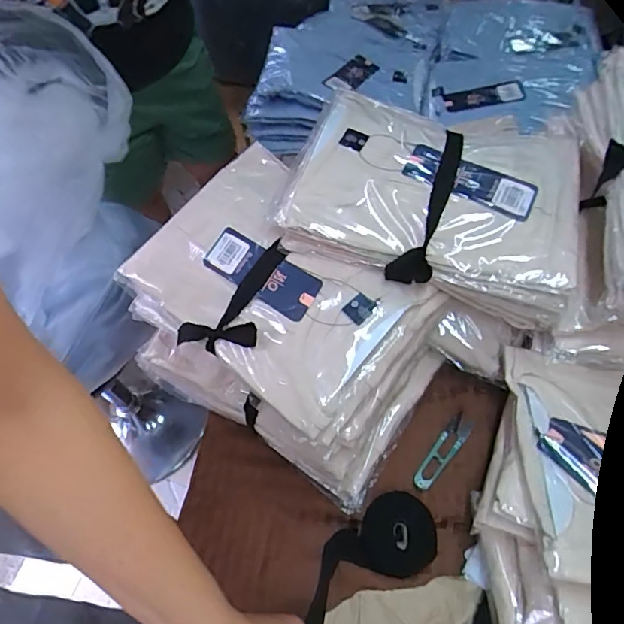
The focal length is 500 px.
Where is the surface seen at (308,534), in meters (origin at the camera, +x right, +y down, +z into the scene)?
(-0.004, 0.232, 0.519)

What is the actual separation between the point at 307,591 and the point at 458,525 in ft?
0.546

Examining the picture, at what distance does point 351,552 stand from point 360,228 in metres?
0.329

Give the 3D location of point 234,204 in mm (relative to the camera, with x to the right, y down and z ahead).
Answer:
(-80, -111, 517)

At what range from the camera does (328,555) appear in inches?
20.20

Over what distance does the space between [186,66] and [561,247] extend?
853 millimetres

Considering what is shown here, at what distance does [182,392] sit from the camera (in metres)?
0.579

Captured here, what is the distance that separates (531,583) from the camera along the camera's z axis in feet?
1.354

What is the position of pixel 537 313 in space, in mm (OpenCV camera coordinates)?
(206, 1, 457)

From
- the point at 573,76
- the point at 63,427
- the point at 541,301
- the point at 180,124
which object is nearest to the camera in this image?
the point at 63,427

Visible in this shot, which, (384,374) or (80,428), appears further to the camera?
(384,374)

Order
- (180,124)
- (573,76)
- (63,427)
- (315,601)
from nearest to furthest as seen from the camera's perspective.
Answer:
(63,427)
(315,601)
(573,76)
(180,124)

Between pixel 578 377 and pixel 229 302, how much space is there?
1.146 ft

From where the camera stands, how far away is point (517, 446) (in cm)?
44.9

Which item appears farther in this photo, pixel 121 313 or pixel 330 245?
pixel 121 313

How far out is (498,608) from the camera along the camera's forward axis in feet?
1.419

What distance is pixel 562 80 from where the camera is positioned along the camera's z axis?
75.5 centimetres

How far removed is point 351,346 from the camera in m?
0.442

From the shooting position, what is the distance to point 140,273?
0.506 m

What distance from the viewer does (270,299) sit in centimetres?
47.2

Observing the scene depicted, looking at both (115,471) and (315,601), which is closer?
(115,471)

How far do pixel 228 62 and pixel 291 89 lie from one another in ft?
1.909

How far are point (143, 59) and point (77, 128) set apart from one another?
540 millimetres
